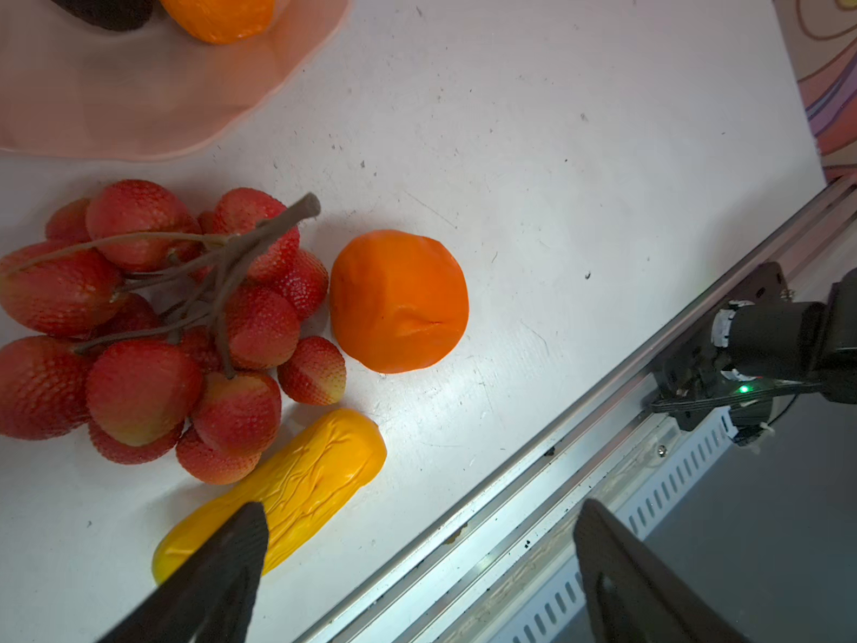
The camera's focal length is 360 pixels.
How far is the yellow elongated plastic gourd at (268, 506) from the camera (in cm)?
17.8
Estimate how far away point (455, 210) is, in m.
0.261
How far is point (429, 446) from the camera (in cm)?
25.1
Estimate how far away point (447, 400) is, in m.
0.256
